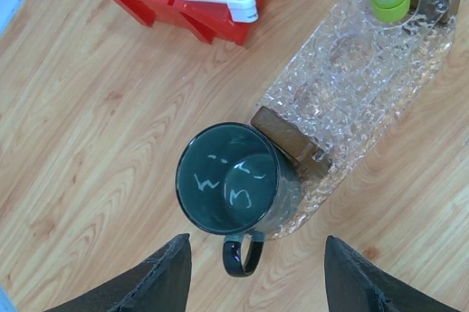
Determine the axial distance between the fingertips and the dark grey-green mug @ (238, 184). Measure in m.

0.177 m.

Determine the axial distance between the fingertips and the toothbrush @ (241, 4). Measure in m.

0.285 m.

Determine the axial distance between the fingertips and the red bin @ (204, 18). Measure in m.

0.284 m.

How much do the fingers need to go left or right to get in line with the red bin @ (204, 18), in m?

Left: 0.053 m.

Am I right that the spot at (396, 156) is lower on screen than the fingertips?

No.

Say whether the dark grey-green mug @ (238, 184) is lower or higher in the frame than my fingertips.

Higher.

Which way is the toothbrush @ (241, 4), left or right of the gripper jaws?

Left.

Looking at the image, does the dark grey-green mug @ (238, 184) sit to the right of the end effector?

No.

